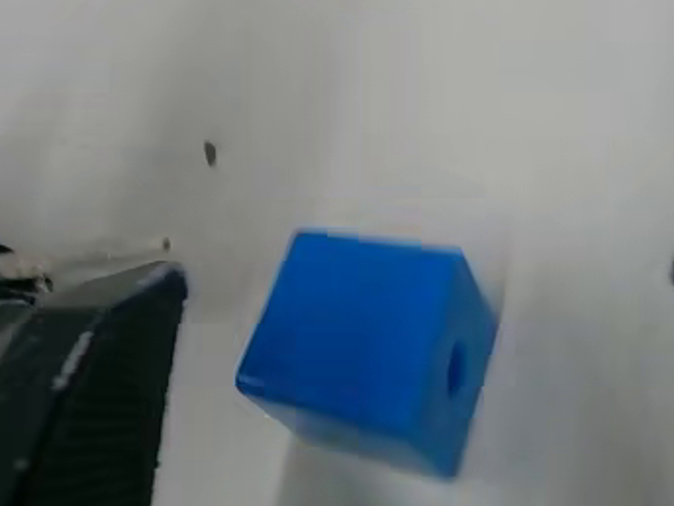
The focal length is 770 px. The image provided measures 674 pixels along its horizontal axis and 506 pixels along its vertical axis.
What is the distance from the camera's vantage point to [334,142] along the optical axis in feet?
0.62

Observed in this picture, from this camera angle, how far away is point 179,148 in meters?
0.21

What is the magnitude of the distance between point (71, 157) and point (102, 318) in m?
0.17

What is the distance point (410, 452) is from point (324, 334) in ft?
0.07

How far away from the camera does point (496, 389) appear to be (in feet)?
0.46

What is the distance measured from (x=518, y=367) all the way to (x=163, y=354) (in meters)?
0.07

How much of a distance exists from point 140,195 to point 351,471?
10.2 cm

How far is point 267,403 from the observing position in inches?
4.88

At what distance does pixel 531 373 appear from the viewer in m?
0.14

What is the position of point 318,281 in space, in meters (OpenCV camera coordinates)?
(-0.003, 0.005, 0.128)

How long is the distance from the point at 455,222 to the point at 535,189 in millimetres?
18

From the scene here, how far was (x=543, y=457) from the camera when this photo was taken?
0.13m

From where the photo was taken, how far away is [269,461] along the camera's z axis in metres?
0.15

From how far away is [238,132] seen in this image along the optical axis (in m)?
0.20

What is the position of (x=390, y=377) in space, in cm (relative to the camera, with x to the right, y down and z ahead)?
(0.8, 1.8, 11.5)

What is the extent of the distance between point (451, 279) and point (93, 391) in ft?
0.21

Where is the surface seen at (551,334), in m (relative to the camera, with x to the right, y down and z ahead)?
(0.039, 0.015, 0.141)

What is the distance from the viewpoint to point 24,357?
7.0 centimetres
